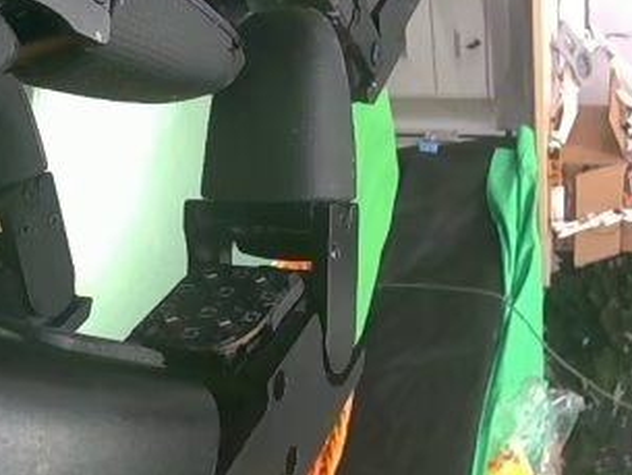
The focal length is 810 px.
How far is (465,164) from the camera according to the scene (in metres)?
1.383

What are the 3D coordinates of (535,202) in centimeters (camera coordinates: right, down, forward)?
(37.2, -6.1, 142.3)

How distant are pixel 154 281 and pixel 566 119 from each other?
2.089 meters

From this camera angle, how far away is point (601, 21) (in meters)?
2.469

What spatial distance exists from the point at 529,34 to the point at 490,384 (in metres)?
1.428

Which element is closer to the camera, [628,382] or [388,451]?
[388,451]

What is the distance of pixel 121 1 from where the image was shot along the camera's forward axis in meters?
0.126

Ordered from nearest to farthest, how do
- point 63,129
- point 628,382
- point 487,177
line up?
point 63,129
point 487,177
point 628,382

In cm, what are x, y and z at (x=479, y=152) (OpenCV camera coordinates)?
(27.4, -14.5, 139.7)

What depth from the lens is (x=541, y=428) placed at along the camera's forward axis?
1127 millimetres

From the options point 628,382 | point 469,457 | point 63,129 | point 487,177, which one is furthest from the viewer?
point 628,382

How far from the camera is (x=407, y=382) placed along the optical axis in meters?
1.126

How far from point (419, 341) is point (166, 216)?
780 mm

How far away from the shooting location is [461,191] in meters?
1.343

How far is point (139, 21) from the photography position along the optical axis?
0.130m

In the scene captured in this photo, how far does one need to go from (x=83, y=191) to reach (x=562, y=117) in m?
2.135

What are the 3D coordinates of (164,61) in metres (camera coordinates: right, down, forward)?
(-0.027, -0.031, 0.139)

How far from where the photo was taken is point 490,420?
1114 millimetres

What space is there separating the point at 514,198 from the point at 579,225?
1157 millimetres

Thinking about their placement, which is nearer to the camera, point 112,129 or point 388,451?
point 112,129

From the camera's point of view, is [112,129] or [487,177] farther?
[487,177]

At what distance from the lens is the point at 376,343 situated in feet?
3.859

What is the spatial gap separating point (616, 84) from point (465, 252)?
135.5 cm
